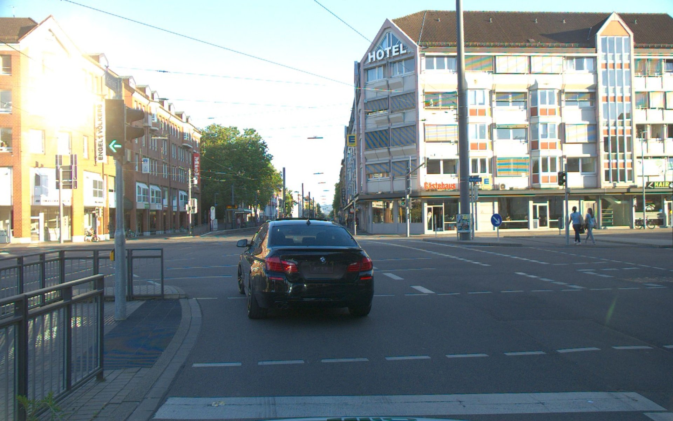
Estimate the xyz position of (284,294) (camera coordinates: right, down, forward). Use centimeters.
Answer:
(-76, 110, 744)

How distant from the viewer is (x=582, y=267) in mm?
16273

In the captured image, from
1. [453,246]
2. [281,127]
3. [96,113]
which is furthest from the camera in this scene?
[96,113]

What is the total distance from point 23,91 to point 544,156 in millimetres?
48139

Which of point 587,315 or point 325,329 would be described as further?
point 587,315

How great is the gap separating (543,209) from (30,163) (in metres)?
49.7

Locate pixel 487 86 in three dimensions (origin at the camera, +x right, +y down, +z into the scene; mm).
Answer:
(13481, -10640, 52568)

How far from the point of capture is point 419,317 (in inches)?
340

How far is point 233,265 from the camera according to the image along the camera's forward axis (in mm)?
18823

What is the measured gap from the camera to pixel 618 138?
55.4 m

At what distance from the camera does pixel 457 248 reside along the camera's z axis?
24023 mm

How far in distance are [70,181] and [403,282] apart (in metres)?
48.4

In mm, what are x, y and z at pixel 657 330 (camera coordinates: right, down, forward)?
(4242, 1580, 7611)

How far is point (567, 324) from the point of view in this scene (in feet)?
26.4

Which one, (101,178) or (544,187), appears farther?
(101,178)

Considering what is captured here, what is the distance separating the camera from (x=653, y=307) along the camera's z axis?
31.5 ft

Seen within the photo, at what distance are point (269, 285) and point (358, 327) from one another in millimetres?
1359

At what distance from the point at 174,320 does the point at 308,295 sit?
2.19m

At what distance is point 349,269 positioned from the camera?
25.3 ft

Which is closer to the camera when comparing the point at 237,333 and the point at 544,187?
the point at 237,333

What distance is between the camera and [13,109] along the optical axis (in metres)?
50.0

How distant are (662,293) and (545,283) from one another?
7.96ft

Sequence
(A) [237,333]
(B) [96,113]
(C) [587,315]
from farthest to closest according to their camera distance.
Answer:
(B) [96,113], (C) [587,315], (A) [237,333]
